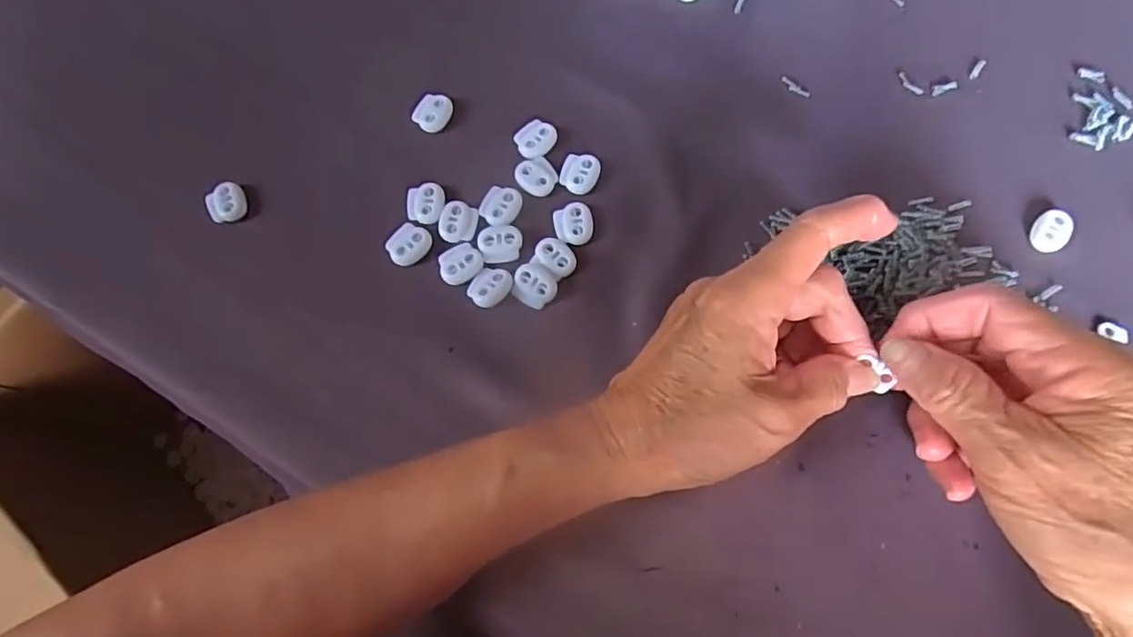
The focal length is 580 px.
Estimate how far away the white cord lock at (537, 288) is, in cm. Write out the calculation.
Opposite edges: (514, 272), (553, 298)
Physical size ≈ 2.3 cm
Size in the image = √((553 - 514)² + (298 - 272)²) = 47 px
Distance = focal length · physical size / size in the image = 580 · 2.3 / 47 = 28.4 cm
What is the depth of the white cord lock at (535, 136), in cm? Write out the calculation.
Opposite edges: (513, 138), (558, 138)
Physical size ≈ 2.4 cm
Size in the image = 558 - 513 = 45 px
Distance = focal length · physical size / size in the image = 580 · 2.4 / 45 = 30.9 cm
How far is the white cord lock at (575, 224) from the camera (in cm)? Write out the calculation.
Opposite edges: (573, 201), (573, 245)
Physical size ≈ 2.2 cm
Size in the image = 245 - 201 = 44 px
Distance = focal length · physical size / size in the image = 580 · 2.2 / 44 = 29.0 cm
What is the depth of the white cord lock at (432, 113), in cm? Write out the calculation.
Opposite edges: (446, 96), (421, 129)
Physical size ≈ 2.3 cm
Size in the image = √((446 - 421)² + (129 - 96)²) = 41 px
Distance = focal length · physical size / size in the image = 580 · 2.3 / 41 = 32.5 cm
